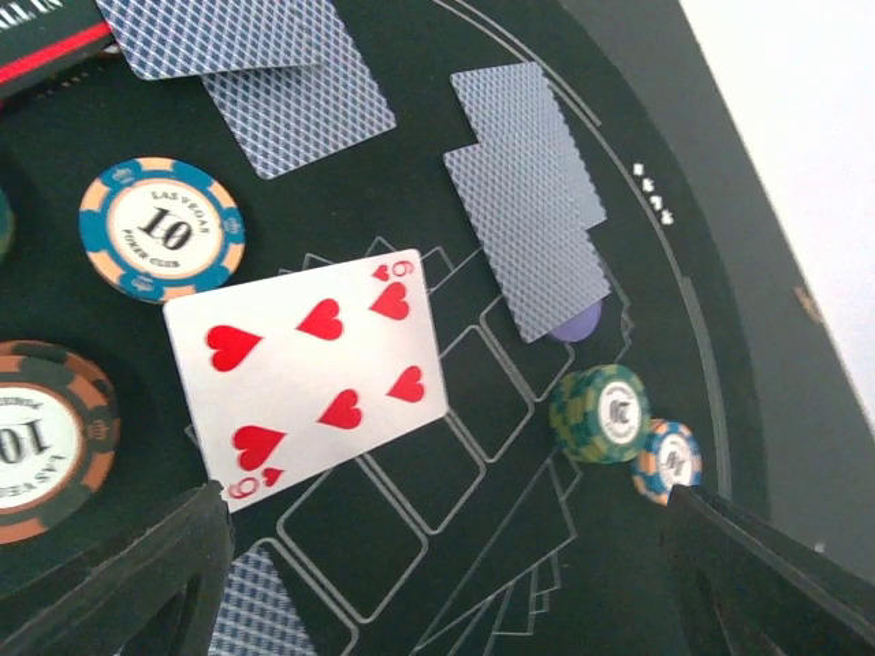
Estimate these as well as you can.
If this photo were flipped horizontally, which side of the brown chip seen at column 34, row 438 would the purple disc seen at column 581, row 325 appear on, left or right?
left
Which edge should a side-to-side scan start from, left or right, if the purple disc seen at column 581, row 325 is meant to come after the blue-and-orange chip seen at column 162, row 228?
left
In OpenGL-style texture coordinates with v = 0 at the bottom of the image, which has the greater v, the blue-and-orange chip seen at column 162, row 228 or the brown chip seen at column 34, row 438?
the blue-and-orange chip
Stitching this image onto the left end of a panorama, would the blue-and-orange chip seen at column 162, row 228 sit nearer the stitch line than the far edge?
no
